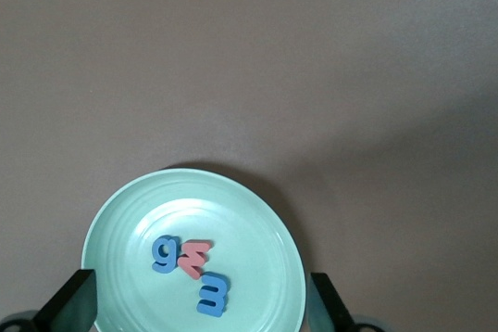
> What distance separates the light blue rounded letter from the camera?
33 centimeters
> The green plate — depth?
32 centimeters
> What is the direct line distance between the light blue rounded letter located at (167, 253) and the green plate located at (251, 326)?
10 centimeters
